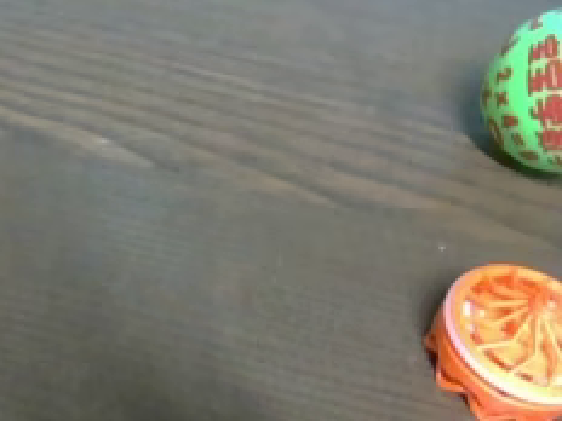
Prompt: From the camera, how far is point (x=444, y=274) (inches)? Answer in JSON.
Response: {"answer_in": 12.2}

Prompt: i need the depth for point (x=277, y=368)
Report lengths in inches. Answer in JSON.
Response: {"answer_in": 10.3}

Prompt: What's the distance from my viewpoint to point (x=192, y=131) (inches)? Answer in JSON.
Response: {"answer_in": 13.1}

